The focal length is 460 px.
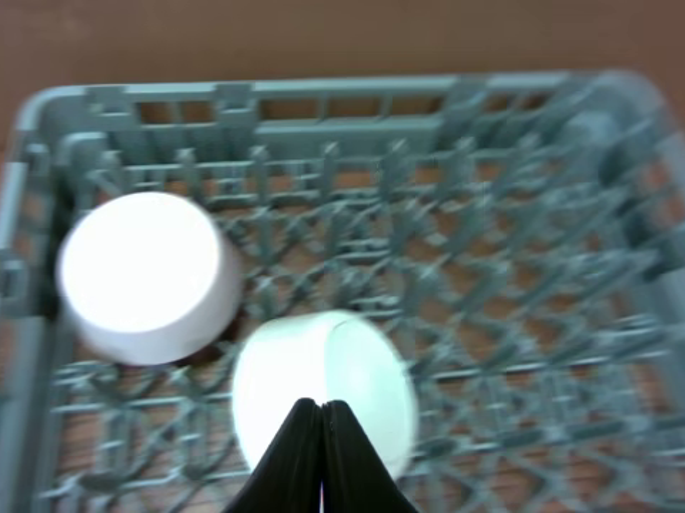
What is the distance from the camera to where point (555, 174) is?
44.0 cm

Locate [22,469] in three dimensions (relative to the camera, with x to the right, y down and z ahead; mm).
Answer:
(-191, 127, 265)

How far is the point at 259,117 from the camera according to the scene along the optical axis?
14.86 inches

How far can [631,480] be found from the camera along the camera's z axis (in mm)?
338

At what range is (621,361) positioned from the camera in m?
0.38

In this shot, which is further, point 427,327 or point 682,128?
point 682,128

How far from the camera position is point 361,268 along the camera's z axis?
393mm

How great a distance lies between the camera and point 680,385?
1.164 feet

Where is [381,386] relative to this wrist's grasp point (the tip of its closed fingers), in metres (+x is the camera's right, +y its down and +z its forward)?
(0.028, 0.042, 0.179)

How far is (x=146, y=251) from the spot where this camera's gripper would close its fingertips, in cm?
22.8

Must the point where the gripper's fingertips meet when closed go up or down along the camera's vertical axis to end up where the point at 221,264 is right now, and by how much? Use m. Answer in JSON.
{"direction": "up", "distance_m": 0.029}

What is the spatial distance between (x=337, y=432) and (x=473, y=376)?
0.30m

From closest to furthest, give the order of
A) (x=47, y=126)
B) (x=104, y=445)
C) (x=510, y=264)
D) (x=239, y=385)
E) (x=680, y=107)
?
(x=239, y=385)
(x=104, y=445)
(x=47, y=126)
(x=510, y=264)
(x=680, y=107)

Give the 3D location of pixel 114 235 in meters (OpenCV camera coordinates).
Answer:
(-0.145, -0.013, 0.288)

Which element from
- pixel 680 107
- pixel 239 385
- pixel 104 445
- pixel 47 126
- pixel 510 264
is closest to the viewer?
pixel 239 385

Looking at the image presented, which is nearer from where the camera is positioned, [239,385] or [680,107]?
[239,385]

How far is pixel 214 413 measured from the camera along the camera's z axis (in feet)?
1.06

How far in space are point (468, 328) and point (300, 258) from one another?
5.89 inches

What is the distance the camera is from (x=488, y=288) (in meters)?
0.36

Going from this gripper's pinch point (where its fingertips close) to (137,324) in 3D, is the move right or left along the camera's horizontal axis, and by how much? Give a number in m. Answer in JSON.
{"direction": "left", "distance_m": 0.116}

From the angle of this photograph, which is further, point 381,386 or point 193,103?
point 193,103

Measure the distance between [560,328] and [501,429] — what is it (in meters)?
0.10

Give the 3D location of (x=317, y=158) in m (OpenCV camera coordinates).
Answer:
(-0.023, -0.089, 0.421)

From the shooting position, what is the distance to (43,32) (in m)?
0.33

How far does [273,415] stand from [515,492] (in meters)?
0.20

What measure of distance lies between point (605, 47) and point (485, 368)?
0.921 feet

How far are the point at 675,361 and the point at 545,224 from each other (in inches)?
5.71
